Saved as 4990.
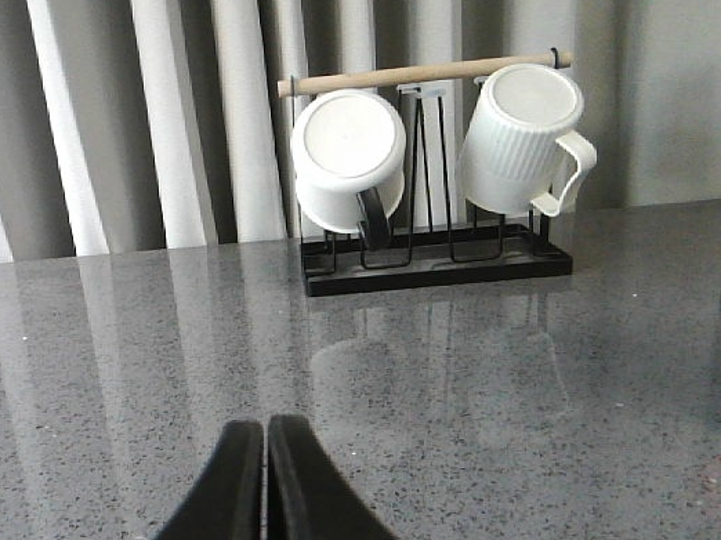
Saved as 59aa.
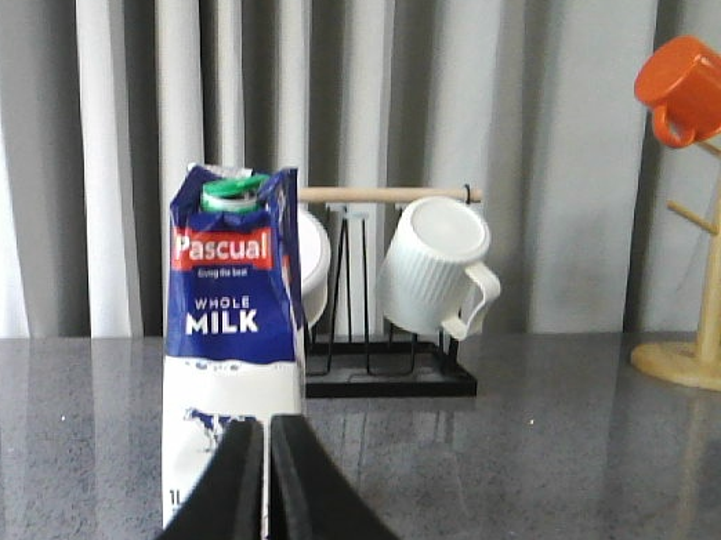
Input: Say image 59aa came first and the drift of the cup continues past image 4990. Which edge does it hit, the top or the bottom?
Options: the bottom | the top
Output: the top
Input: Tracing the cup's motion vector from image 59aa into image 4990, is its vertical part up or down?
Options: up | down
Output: up
